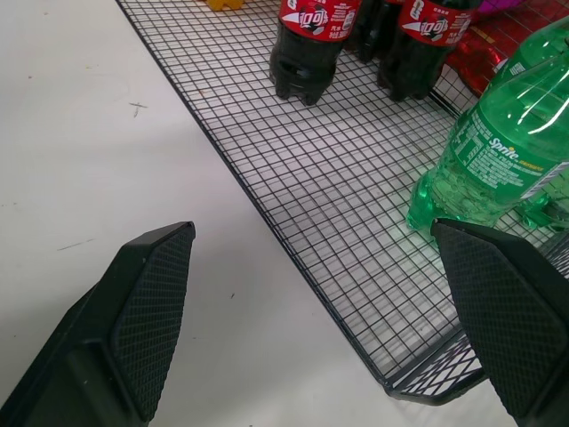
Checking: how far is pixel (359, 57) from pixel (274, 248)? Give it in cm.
27.4
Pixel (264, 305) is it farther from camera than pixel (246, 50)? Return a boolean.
false
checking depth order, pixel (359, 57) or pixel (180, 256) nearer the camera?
pixel (180, 256)
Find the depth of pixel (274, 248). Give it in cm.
23.4
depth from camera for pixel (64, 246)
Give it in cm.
20.2
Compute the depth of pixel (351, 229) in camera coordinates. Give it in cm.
26.0
